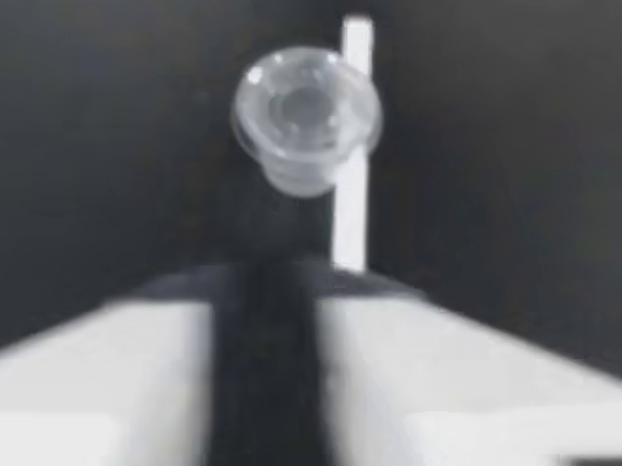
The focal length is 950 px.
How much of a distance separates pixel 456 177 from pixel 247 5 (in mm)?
104

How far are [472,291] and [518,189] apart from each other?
42 millimetres

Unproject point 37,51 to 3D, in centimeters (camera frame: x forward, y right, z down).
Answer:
(33.8, -9.8, -6.6)

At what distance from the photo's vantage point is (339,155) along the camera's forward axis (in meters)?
0.28

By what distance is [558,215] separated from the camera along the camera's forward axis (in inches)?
12.27

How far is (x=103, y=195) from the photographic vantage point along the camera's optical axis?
30.9 centimetres

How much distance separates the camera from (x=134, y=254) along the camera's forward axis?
11.76 inches

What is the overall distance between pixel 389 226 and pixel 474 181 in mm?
34

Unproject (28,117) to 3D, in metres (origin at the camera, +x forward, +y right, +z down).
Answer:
(0.324, -0.097, -0.040)

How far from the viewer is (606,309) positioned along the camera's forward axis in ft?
0.97

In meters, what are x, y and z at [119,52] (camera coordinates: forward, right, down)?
(0.339, -0.069, -0.065)

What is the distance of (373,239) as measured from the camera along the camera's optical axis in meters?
0.30

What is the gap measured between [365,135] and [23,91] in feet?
0.41

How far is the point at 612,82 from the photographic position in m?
0.34

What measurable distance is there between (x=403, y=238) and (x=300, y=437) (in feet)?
0.24

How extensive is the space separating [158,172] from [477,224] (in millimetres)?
106

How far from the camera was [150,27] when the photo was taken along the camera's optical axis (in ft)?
1.13

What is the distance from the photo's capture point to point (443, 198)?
313 mm
